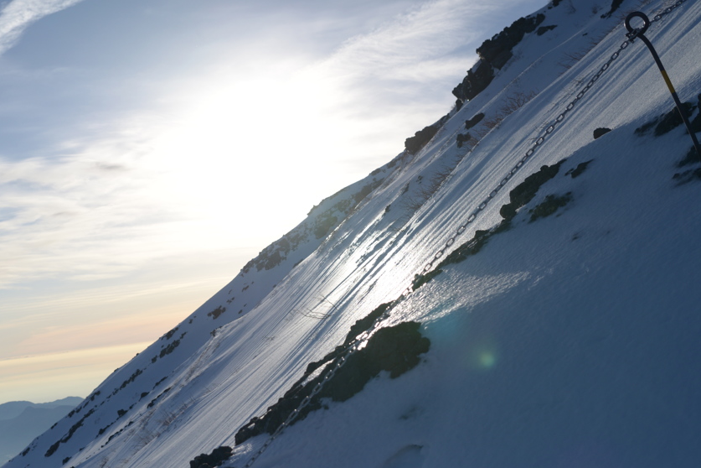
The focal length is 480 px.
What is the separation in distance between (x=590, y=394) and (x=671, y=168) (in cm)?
258

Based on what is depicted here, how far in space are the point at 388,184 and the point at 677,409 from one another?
23.3 m

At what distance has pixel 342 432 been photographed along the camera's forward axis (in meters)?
4.45

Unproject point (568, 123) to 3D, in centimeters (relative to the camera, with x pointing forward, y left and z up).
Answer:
(791, -364, 184)

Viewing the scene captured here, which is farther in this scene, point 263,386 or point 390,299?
point 263,386

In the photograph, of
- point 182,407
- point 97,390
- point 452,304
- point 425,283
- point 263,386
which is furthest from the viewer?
point 97,390

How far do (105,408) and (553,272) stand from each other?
130 feet

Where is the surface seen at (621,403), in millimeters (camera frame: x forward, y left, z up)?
(2915, -1666, -1044)

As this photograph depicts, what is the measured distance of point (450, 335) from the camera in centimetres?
446

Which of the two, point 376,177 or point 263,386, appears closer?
point 263,386

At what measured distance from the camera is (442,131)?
2266 cm

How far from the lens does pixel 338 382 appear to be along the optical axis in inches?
196

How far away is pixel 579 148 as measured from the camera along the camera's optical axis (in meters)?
6.22

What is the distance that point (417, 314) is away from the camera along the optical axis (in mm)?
5225

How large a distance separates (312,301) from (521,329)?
36.0 ft

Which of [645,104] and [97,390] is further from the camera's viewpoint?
[97,390]

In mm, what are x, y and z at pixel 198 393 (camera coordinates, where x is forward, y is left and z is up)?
(15173, 4830, -5058)

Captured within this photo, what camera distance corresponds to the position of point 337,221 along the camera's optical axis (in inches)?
1906

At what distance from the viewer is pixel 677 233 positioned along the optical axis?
12.3 feet

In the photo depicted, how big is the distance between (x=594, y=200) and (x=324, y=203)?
51.2 meters

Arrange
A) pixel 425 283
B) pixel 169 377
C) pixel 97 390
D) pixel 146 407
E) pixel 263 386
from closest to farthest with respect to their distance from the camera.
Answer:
pixel 425 283 < pixel 263 386 < pixel 146 407 < pixel 169 377 < pixel 97 390

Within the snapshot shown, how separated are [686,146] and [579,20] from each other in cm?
1875

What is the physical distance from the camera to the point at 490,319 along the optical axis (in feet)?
14.0
